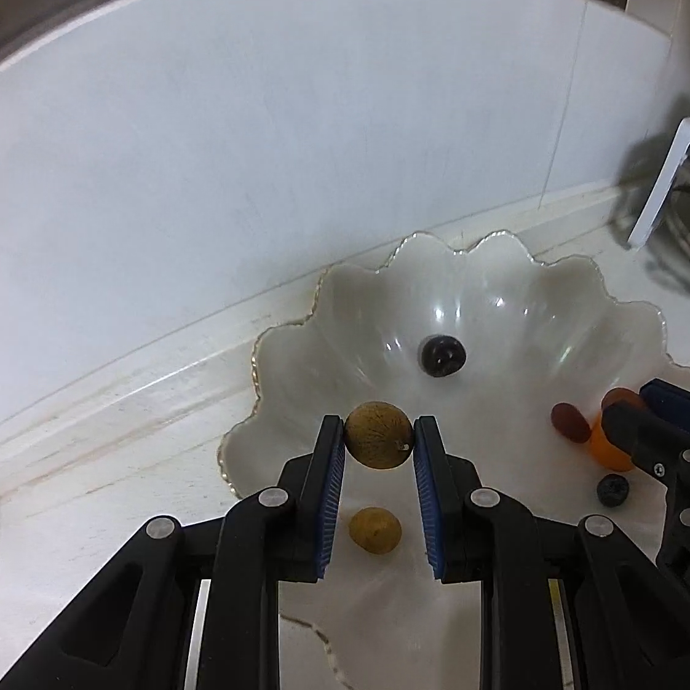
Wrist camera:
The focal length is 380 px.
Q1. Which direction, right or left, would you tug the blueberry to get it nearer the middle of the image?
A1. left

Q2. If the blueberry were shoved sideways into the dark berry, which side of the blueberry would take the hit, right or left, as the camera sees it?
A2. left

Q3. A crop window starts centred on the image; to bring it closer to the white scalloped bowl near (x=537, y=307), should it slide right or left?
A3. right

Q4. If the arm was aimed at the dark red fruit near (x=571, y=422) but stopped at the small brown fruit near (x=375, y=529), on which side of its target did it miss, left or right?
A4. left

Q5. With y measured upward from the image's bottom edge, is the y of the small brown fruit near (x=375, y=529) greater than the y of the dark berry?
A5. no

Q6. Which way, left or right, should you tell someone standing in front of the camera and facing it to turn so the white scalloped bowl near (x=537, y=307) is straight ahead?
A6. left

